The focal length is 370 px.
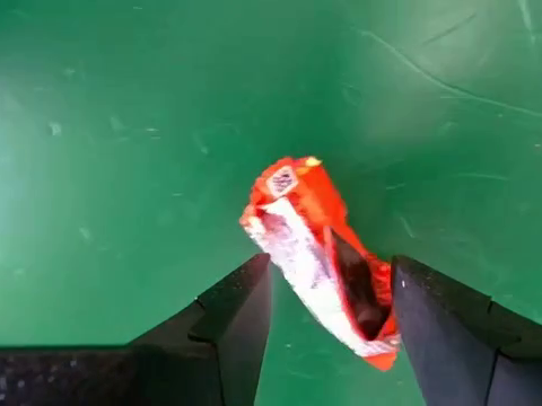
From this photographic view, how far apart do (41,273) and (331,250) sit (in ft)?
0.40

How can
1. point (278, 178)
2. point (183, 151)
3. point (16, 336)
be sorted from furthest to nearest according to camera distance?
1. point (16, 336)
2. point (183, 151)
3. point (278, 178)

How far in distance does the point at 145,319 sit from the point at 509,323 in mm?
136

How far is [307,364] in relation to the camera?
154 mm

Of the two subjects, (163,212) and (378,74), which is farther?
(163,212)

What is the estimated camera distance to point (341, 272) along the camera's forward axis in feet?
0.34

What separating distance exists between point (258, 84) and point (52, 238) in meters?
0.10

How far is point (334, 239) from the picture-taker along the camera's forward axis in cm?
10.3

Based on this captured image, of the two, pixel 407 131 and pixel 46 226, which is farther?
pixel 46 226

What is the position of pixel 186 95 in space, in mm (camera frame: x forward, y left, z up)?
(117, 26, 34)

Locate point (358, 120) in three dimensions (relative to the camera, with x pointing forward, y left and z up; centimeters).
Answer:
(11.1, -2.7, 2.6)

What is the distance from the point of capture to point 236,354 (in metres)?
0.07

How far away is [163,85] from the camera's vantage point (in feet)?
0.38

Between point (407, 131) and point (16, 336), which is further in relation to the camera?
point (16, 336)

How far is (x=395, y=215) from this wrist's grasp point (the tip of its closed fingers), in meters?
0.03

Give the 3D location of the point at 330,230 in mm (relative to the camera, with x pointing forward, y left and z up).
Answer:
(103, -17, -8)

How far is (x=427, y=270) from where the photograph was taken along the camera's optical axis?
0.297ft

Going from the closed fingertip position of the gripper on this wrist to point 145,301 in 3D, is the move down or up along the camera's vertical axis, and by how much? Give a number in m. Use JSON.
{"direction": "down", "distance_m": 0.020}

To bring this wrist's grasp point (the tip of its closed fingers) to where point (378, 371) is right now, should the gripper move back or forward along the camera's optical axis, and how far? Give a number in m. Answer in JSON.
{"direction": "forward", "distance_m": 0.041}

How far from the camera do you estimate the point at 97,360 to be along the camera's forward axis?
37 millimetres

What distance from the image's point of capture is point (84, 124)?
0.13 meters

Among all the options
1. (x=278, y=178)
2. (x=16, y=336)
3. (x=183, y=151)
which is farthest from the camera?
(x=16, y=336)

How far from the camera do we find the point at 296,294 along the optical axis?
140 millimetres

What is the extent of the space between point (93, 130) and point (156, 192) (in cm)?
2.8

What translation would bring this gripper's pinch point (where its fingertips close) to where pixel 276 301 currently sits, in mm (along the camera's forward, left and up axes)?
(35, 16, -18)

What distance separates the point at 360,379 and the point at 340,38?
133mm

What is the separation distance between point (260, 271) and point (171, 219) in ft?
0.18
